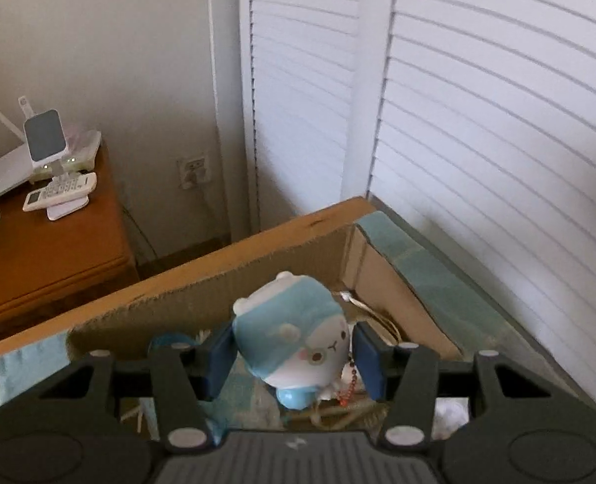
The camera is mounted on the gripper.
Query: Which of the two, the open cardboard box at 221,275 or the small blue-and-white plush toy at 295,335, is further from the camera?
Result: open cardboard box
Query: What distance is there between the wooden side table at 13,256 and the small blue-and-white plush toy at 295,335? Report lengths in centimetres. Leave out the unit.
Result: 51.3
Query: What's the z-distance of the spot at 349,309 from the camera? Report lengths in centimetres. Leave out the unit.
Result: 29.9
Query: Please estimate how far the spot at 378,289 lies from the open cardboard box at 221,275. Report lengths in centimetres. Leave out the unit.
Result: 11.8
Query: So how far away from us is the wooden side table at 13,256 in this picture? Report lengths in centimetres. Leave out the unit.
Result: 42.4
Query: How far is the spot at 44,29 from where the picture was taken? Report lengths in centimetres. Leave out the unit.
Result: 49.0
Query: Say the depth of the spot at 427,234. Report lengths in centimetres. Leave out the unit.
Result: 39.6
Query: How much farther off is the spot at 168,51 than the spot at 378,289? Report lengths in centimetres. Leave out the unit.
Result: 39.0
